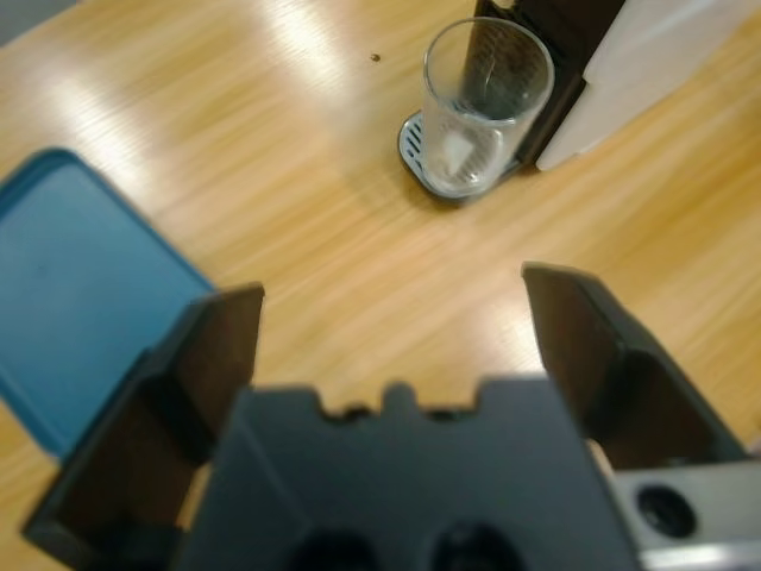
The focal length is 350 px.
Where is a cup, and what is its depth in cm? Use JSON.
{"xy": [488, 68], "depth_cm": 23.3}
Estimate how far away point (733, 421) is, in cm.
26.5
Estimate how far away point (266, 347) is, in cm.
27.3
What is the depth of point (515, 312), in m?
0.280
